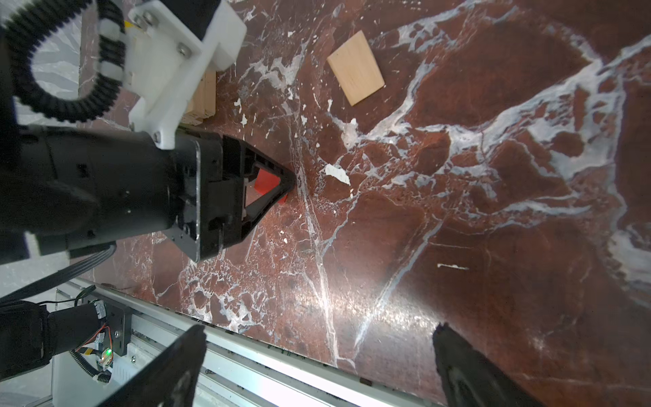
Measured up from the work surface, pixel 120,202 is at 5.0 inches.
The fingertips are 3.7 inches off the work surface.
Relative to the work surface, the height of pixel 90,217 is 5.5 inches.
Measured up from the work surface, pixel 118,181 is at 5.1 inches.
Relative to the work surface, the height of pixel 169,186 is 4.2 inches.
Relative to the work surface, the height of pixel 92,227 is 5.4 inches.
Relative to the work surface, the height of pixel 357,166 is 0.0 inches.
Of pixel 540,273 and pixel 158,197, pixel 540,273 is lower.
